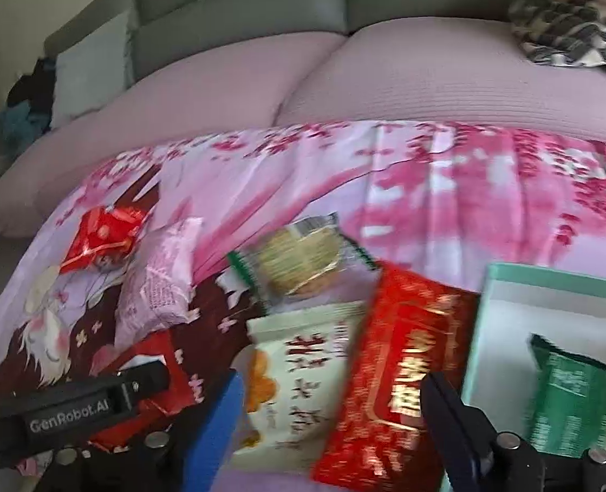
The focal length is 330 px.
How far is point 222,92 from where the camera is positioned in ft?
1.765

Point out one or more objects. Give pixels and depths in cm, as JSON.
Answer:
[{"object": "pink sofa seat", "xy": [377, 83], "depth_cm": 38.4}, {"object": "teal-rimmed box", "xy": [485, 310], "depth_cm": 13.1}, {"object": "white packet", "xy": [296, 381], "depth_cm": 14.6}, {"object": "green packet", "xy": [566, 401], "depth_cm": 9.4}]

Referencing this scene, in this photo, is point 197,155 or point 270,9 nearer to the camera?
point 197,155

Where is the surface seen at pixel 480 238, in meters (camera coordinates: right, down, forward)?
(0.113, -0.007, 0.193)

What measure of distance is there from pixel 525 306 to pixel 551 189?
0.389 feet

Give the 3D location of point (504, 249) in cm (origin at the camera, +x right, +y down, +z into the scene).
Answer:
(12.6, -0.1, 18.3)

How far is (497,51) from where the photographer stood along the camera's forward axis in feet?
1.220

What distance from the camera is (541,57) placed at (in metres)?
0.321

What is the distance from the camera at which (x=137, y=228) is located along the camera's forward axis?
26.5cm

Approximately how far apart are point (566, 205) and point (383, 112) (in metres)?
0.225

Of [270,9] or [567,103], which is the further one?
[270,9]

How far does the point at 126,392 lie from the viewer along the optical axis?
0.112 meters

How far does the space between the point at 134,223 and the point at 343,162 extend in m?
0.187

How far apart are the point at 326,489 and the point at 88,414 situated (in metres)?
0.110

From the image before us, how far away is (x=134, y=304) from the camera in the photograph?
0.189 meters

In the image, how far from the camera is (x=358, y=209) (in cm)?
23.8

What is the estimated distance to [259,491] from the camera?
0.131m

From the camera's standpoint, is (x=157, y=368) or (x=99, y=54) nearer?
(x=157, y=368)
